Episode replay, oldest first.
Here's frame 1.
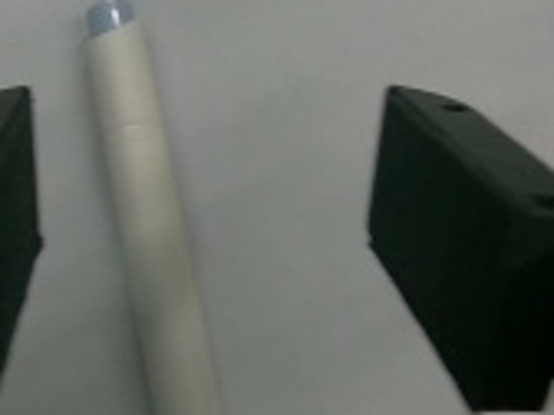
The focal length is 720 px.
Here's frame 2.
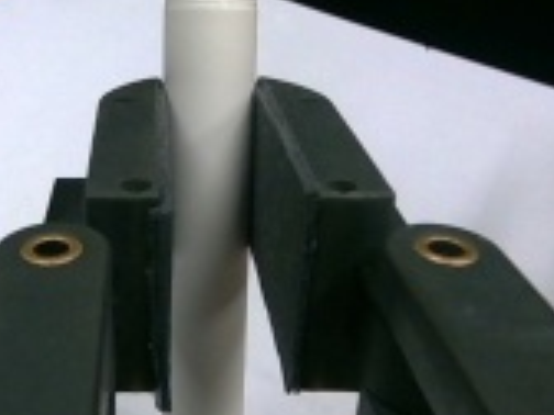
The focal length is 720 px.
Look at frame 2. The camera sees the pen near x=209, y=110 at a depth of 92 millimeters.
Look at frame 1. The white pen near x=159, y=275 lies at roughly 140 millimeters from the camera.
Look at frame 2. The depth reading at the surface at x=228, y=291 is 95 millimeters.
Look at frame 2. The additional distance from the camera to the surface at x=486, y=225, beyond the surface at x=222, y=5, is 259 millimeters.
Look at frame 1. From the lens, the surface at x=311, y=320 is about 153 millimeters away.
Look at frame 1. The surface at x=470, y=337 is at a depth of 90 millimeters.
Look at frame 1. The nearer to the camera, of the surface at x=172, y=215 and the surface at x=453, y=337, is the surface at x=453, y=337.
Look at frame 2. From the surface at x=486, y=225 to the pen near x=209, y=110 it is 278 millimeters.
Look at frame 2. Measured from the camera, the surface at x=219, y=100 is 92 millimeters away.
